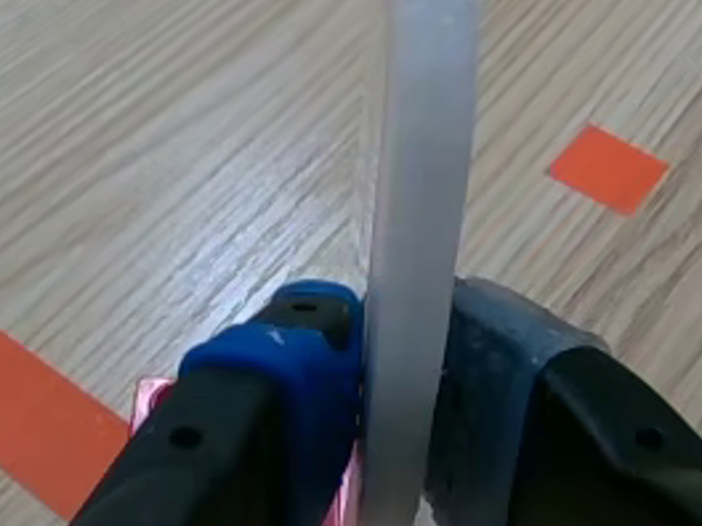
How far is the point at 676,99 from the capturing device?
0.756ft

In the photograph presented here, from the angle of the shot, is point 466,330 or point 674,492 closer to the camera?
point 674,492

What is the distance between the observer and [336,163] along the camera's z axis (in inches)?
8.55

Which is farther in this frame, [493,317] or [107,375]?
[107,375]

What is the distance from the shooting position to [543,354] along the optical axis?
0.410ft

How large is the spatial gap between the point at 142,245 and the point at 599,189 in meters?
0.092

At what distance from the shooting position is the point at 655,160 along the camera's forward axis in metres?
0.218

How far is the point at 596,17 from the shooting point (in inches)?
9.81

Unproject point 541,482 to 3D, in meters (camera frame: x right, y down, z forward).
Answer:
(0.022, 0.026, 0.123)

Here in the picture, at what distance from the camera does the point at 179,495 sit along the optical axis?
0.100 m

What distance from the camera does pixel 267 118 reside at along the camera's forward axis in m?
0.226

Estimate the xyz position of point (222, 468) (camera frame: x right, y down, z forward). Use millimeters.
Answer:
(-13, 21, 105)

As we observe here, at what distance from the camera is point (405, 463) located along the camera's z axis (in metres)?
0.125

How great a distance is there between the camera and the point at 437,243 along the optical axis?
0.108 m

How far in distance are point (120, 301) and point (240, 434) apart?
8.9 cm

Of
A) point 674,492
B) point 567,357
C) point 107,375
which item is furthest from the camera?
point 107,375

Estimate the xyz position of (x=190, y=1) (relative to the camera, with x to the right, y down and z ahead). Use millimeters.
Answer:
(-39, -63, 253)

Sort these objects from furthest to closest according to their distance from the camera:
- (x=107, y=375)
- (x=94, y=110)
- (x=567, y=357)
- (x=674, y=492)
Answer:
(x=94, y=110), (x=107, y=375), (x=567, y=357), (x=674, y=492)

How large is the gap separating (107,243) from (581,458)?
118 mm

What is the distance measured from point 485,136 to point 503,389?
105mm

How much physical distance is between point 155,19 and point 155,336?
0.306ft

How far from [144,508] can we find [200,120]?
0.458 feet
